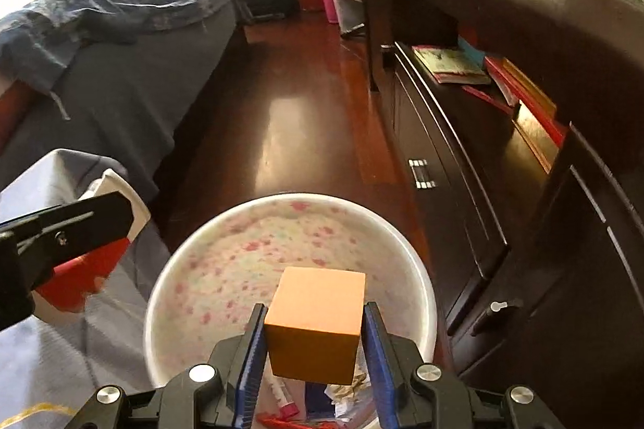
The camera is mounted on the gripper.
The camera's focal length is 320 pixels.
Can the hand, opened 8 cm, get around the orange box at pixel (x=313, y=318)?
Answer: Yes.
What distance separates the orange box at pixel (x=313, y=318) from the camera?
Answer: Around 11.0 cm.
